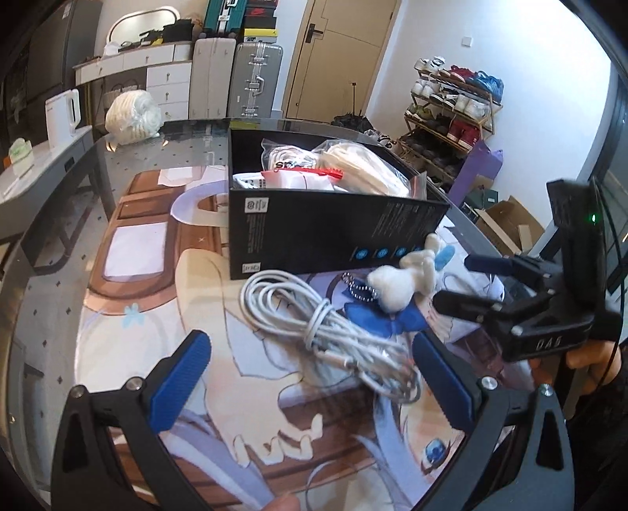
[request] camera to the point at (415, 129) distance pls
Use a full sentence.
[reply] The image puts the point at (415, 129) at a depth of 1.639 m.
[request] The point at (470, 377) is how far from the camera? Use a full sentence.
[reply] Along the camera's viewing axis, the point at (470, 377) is 0.065 m out.
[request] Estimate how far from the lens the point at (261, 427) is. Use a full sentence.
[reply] The point at (261, 427) appears at a camera distance of 0.105 m.
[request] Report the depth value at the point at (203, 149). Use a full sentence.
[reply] The distance from the camera to the point at (203, 149) comes out to 0.320 m.
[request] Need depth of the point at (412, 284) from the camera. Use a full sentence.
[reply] The image puts the point at (412, 284) at a depth of 0.182 m.
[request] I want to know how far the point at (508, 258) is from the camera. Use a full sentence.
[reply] The point at (508, 258) lies at roughly 0.188 m from the camera.
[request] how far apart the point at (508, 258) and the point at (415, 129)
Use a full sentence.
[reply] The point at (415, 129) lies at a distance from the point at (508, 258) of about 1.918 m.
